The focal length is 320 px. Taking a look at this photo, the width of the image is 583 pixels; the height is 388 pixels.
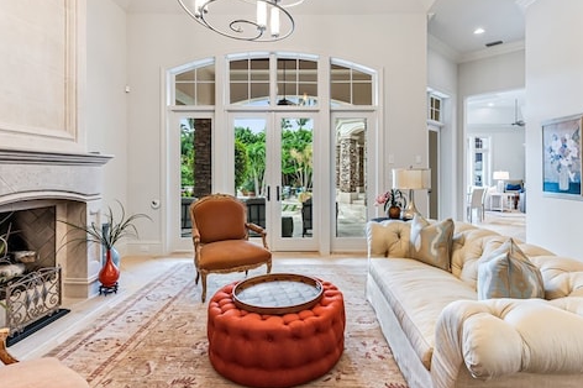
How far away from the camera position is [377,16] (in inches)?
186

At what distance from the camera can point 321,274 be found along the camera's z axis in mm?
4057

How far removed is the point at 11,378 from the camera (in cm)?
136

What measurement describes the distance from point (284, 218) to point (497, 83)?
4784 millimetres

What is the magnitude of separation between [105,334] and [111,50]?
387 cm

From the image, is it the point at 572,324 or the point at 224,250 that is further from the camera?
the point at 224,250

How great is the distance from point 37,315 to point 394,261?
3.09 meters

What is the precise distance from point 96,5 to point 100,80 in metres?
1.00

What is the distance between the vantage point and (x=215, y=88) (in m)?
4.99

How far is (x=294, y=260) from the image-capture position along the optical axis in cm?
474

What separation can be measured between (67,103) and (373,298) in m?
3.54

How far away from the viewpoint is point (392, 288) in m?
2.31

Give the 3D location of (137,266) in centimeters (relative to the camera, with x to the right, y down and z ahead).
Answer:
(-210, 97, 454)

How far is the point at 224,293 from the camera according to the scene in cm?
238

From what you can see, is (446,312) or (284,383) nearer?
(446,312)

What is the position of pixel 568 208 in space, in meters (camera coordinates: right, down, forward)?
(3.30, 0.16, 3.65)

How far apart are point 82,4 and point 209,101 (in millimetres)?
2084

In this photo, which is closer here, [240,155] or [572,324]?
[572,324]

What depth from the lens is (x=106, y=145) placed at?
454 cm

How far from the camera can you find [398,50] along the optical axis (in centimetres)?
478

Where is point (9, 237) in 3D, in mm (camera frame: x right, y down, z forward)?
(-2724, 406, 3231)

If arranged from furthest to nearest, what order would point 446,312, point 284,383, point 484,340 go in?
point 284,383 → point 446,312 → point 484,340

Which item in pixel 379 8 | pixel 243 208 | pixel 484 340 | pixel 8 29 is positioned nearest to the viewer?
pixel 484 340
